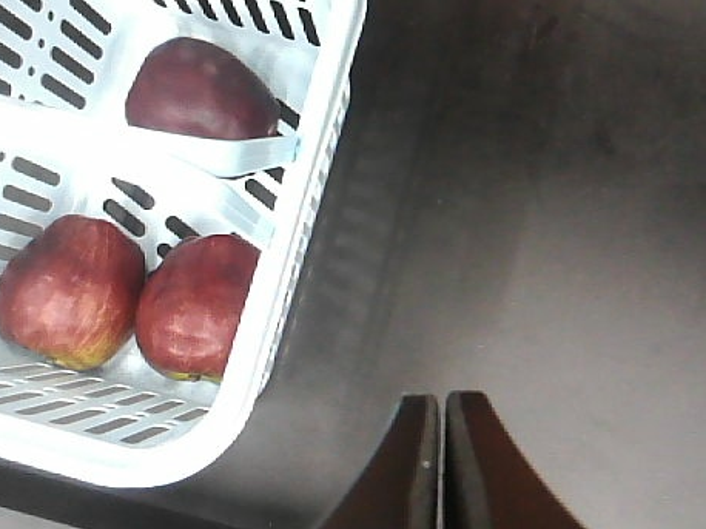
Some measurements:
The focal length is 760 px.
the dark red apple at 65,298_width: 2.8 in
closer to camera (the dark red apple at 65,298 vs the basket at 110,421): The basket
